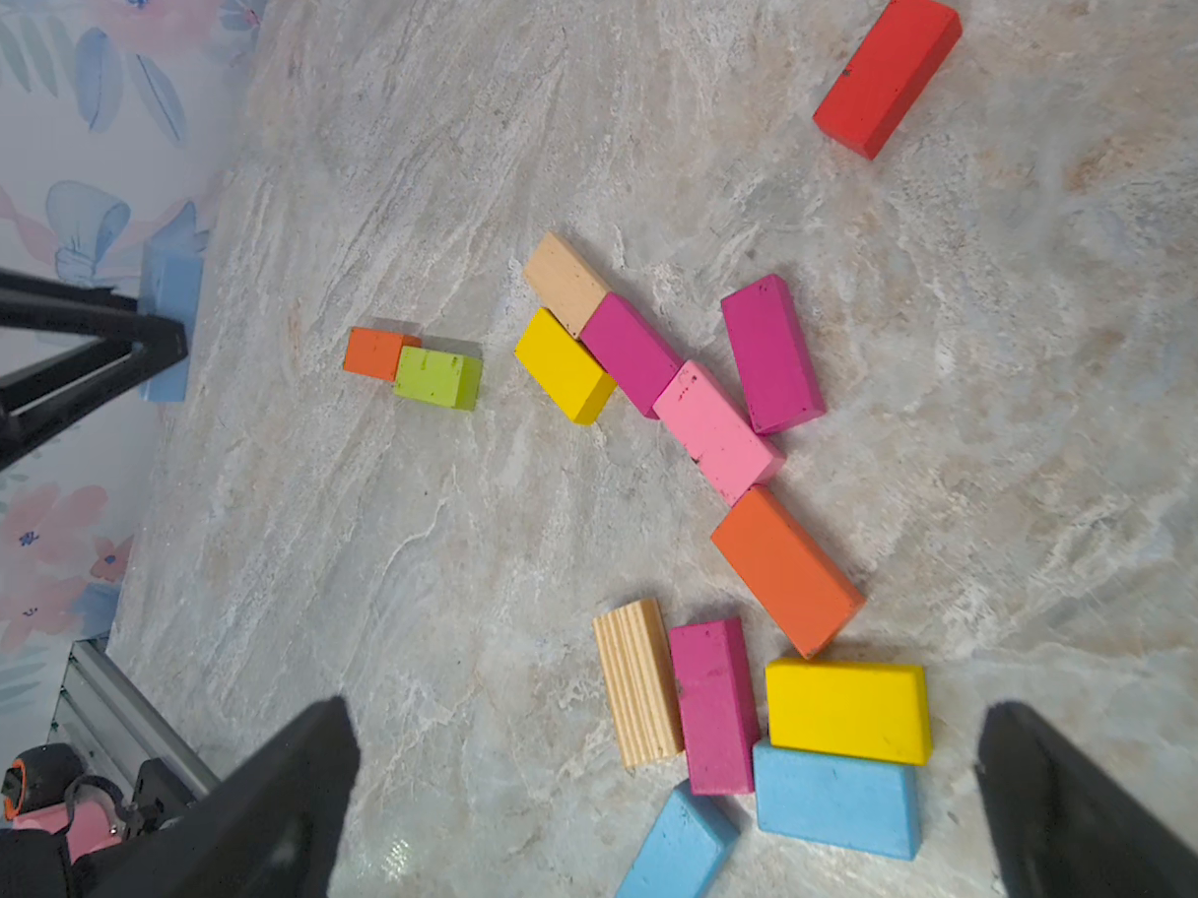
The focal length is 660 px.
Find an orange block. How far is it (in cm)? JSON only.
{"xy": [802, 590], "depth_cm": 26.2}
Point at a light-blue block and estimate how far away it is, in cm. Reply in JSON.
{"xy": [829, 799], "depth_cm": 24.4}
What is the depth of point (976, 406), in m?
0.257
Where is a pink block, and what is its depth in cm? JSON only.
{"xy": [736, 458], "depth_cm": 28.8}
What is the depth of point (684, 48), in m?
0.368
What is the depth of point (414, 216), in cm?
46.7
